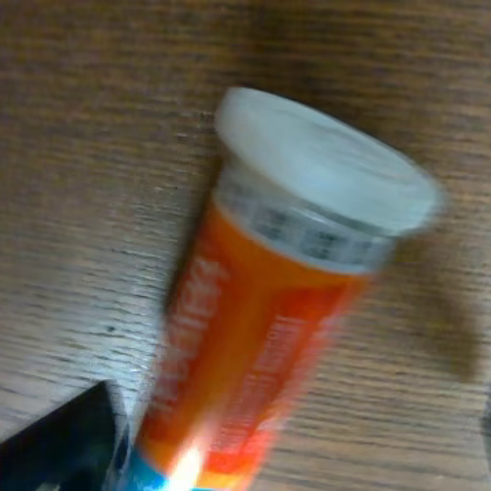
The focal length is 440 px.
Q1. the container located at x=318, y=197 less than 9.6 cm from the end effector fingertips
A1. yes

